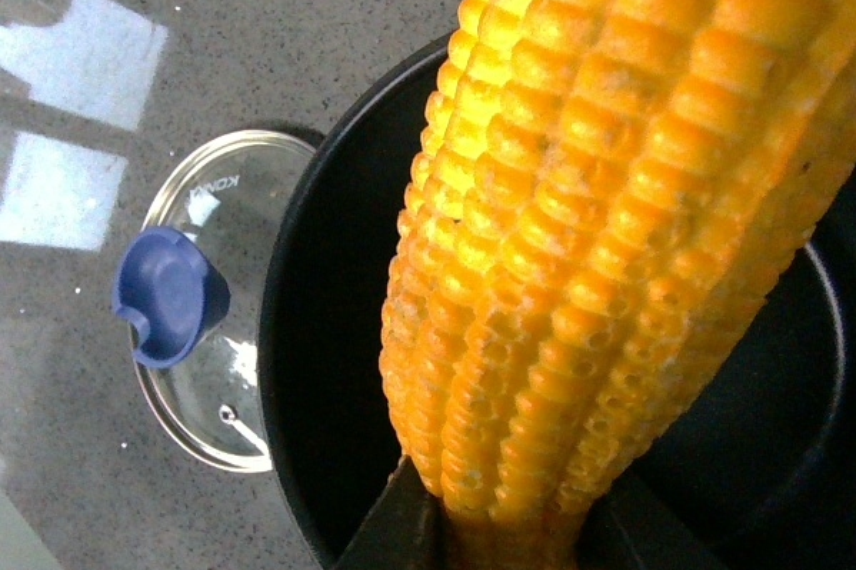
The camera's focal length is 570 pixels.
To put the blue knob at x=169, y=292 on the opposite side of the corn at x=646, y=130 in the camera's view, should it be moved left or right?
right
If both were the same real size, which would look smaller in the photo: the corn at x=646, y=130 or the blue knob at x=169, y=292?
the blue knob
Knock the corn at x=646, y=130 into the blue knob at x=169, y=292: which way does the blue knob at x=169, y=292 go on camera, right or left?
left
